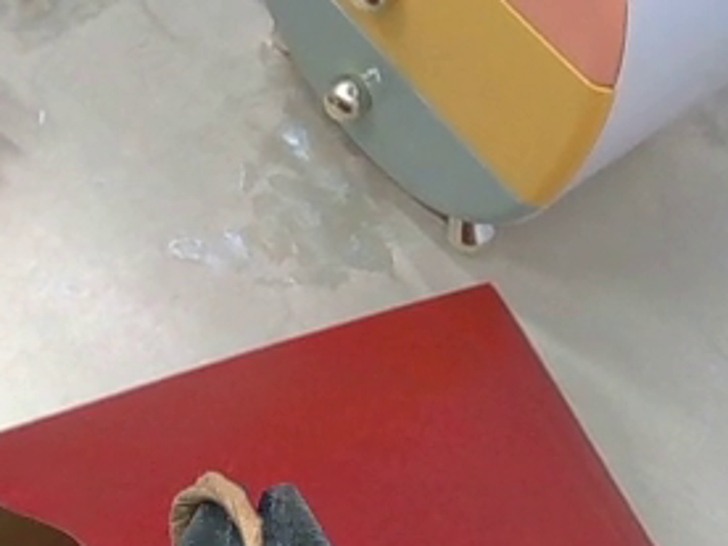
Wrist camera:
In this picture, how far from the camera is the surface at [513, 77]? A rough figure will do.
17 inches.

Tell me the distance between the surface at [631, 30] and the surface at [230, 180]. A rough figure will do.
10 inches.

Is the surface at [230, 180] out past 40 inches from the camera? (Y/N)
N.

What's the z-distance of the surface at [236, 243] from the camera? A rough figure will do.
21 inches.

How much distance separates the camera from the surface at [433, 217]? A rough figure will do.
22 inches.

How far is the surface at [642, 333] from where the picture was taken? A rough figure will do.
22 inches.

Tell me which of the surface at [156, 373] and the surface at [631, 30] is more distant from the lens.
The surface at [156, 373].

